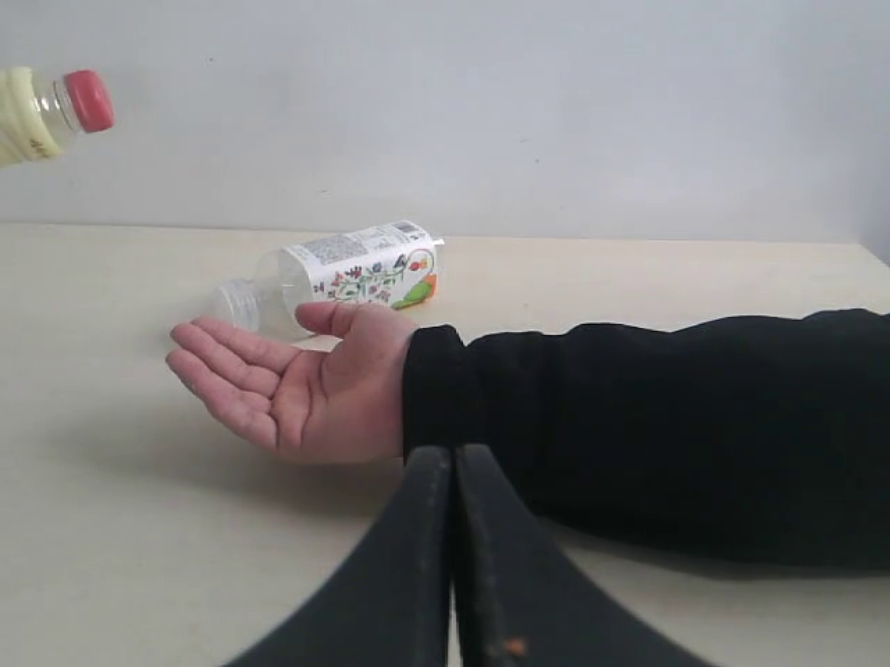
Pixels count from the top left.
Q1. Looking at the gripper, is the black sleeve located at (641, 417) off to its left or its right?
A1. right

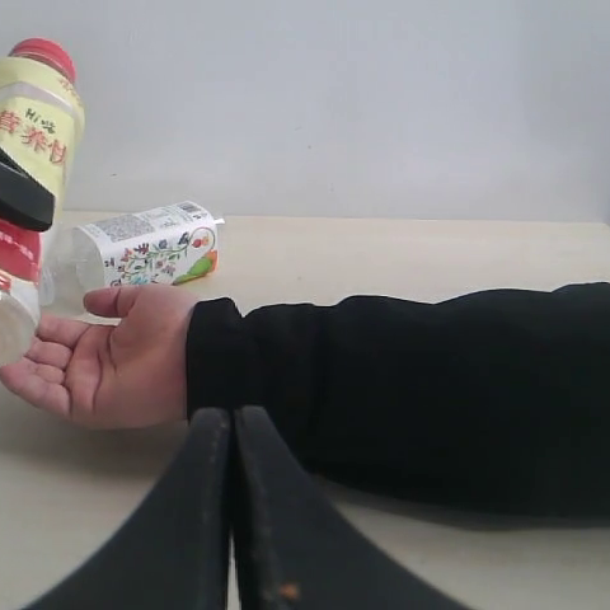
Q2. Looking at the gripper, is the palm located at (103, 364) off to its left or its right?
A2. left

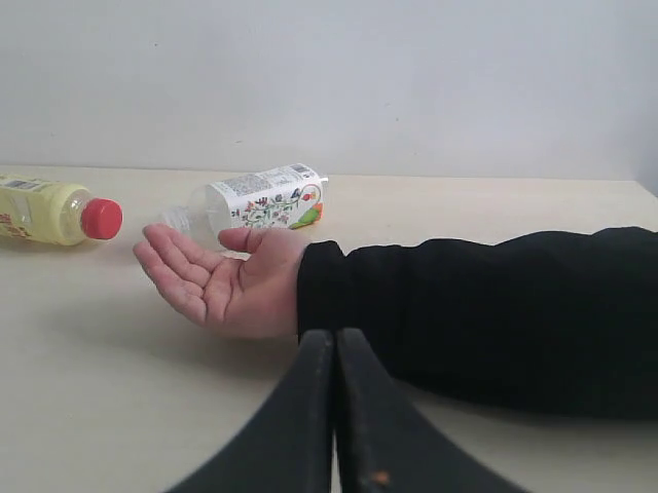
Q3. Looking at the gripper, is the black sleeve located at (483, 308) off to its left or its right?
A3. right

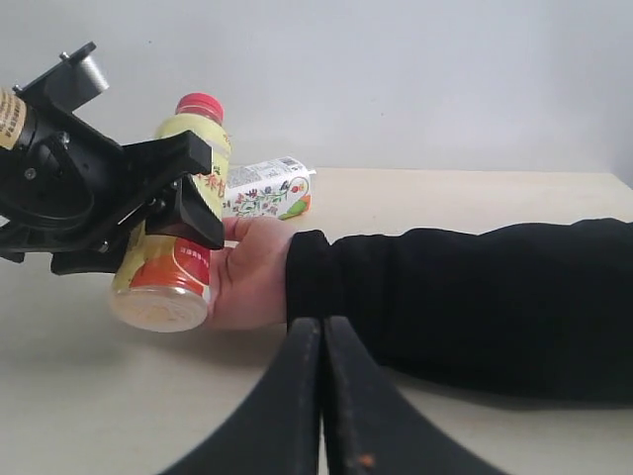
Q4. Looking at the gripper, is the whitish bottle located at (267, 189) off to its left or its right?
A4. left

